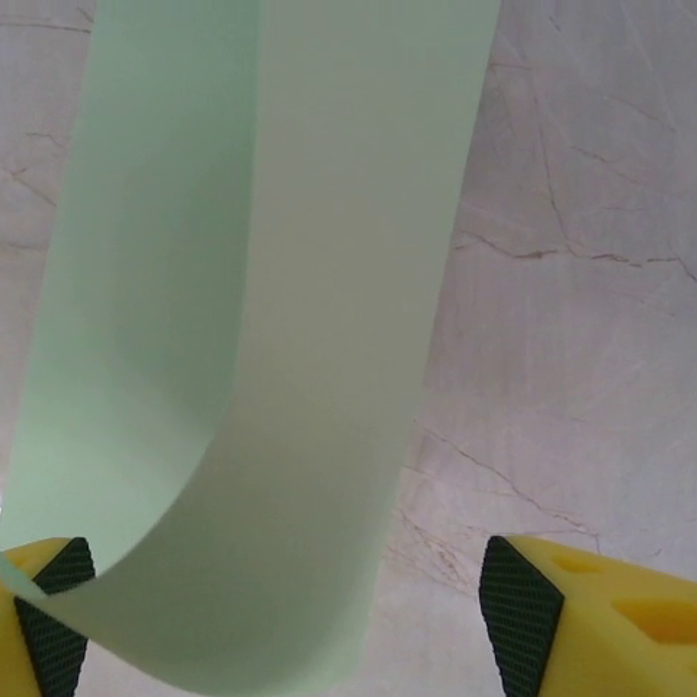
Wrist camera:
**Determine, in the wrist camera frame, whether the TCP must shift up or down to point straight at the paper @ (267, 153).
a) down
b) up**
b)

